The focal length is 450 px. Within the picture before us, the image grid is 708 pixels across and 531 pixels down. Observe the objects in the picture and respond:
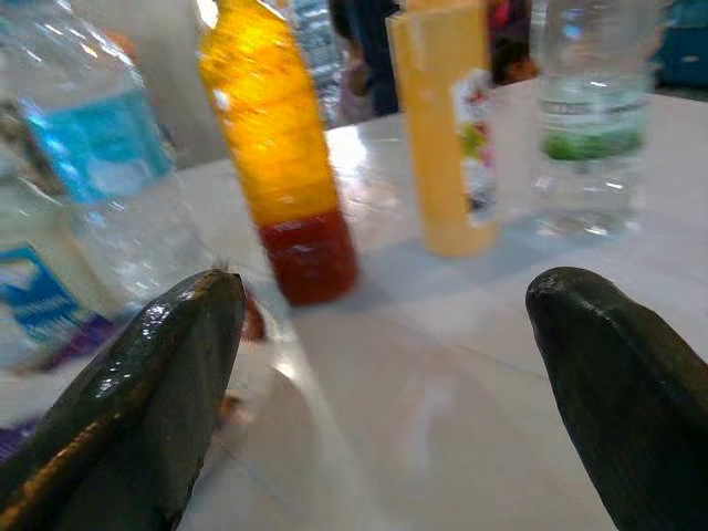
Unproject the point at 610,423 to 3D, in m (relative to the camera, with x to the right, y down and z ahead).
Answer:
(0.041, 0.026, 0.071)

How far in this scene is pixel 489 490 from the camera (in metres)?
0.16

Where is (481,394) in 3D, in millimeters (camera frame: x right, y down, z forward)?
(56, 59, 196)

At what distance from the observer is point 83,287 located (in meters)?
0.28

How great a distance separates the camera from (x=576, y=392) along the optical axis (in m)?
0.08

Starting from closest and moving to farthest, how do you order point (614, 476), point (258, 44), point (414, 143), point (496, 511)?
point (614, 476) → point (496, 511) → point (258, 44) → point (414, 143)

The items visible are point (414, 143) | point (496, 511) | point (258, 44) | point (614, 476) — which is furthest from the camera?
point (414, 143)

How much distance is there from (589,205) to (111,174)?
29.3 centimetres

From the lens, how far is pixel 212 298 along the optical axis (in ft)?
0.27

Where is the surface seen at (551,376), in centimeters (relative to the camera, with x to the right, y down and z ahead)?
(4.1, 2.4, 9.1)

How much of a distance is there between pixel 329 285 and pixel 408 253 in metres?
0.07

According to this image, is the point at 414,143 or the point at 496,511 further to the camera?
the point at 414,143

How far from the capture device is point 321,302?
29.2cm

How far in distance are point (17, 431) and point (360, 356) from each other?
0.514 ft

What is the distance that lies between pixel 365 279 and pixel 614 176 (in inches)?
6.65

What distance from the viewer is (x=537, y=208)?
13.35 inches

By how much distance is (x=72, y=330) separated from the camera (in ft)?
0.93

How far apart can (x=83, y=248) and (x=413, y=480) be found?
24.3 centimetres

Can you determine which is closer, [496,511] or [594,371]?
[594,371]

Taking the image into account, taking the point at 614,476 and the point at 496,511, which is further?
the point at 496,511

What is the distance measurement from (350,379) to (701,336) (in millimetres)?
162

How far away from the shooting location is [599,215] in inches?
11.29

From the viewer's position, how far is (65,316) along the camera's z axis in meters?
0.28
